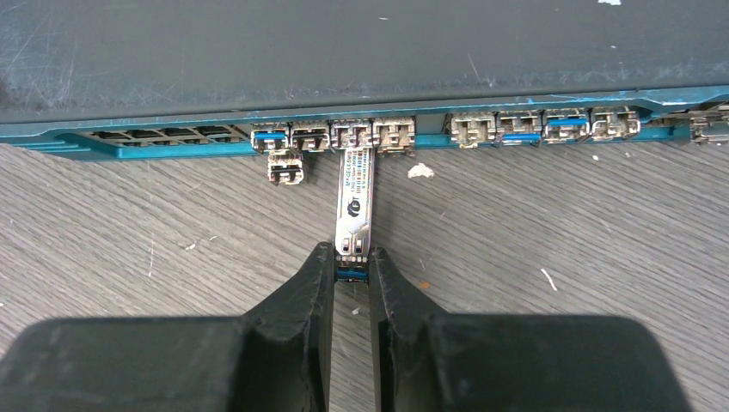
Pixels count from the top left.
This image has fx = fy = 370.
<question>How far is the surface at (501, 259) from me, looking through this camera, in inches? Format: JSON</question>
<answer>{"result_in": 5.7}</answer>
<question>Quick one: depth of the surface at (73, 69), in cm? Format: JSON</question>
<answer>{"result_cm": 12.7}</answer>
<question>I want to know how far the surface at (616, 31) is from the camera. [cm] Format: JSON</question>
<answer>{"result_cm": 10.6}</answer>
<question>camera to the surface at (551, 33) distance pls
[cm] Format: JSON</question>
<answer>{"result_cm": 10.8}</answer>
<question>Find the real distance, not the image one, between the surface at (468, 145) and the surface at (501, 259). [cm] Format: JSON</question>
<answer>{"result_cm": 4.8}</answer>
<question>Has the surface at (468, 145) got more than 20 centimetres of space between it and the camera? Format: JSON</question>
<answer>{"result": false}</answer>
